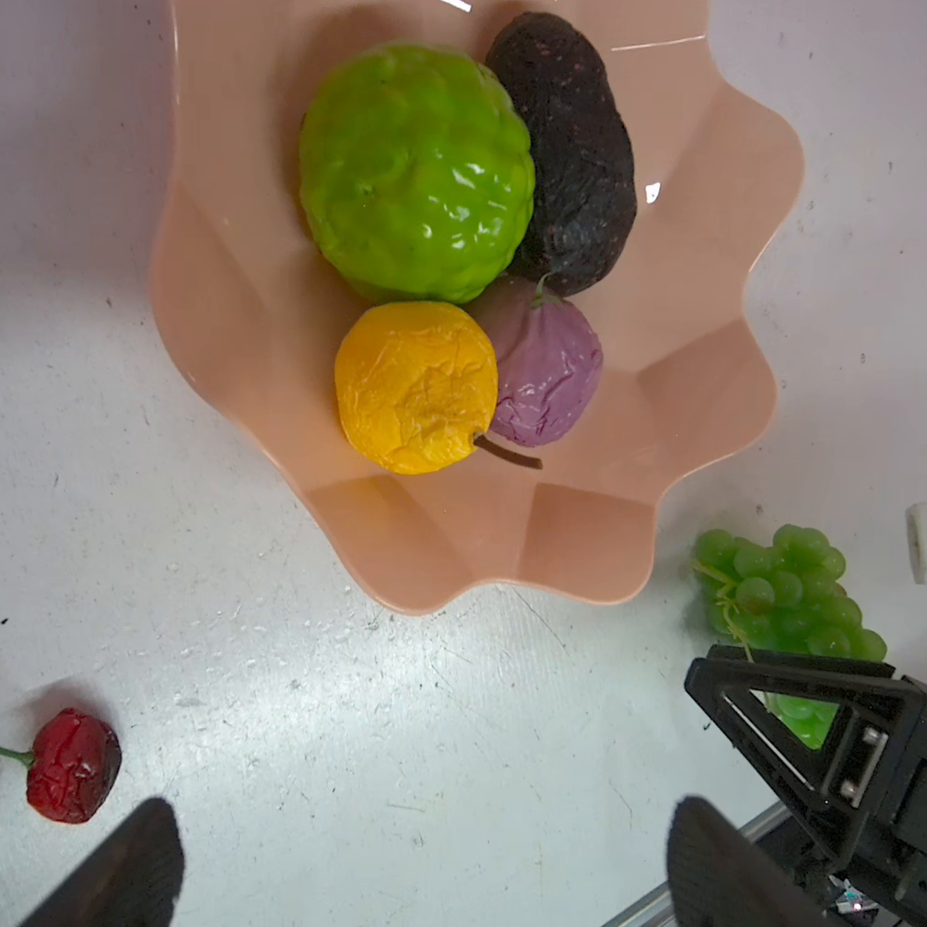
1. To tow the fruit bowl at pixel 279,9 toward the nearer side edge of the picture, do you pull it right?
no
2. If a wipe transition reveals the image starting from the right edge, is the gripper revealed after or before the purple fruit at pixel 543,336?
after
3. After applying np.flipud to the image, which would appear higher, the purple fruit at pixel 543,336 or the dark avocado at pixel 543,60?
the purple fruit
